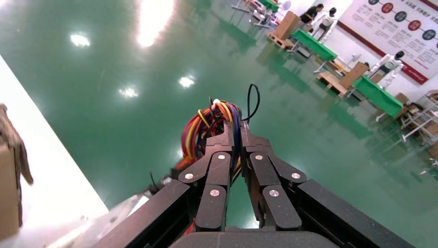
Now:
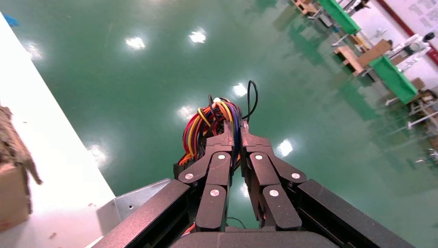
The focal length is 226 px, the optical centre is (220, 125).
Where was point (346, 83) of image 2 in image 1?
[335, 106]
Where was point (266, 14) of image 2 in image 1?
[248, 52]
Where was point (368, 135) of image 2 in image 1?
[365, 152]
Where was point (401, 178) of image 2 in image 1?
[409, 191]
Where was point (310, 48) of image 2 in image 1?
[294, 77]
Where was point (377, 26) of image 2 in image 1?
[352, 52]
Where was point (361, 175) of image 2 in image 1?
[367, 192]
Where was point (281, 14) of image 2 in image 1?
[262, 51]
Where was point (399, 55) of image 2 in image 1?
[377, 74]
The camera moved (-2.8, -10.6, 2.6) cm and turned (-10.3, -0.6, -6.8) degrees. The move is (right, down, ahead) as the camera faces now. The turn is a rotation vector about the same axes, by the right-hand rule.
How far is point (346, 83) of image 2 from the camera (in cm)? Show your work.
Match in image 1: (335, 106)
Lens distortion: small
With the camera's turn undone = (335, 106) rotated by (10.3, 0.6, 6.8) degrees = (345, 78)
Disparity in y = 78 − 83 = -5 px, too small to triangulate
Estimated depth ≈ 440.0 cm
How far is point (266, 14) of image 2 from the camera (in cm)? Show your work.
Match in image 1: (248, 52)
Lens distortion: small
With the camera's turn undone = (248, 52) rotated by (10.3, 0.6, 6.8) degrees = (264, 8)
Disparity in y = 8 − 14 = -6 px, too small to triangulate
Estimated depth ≈ 393.3 cm
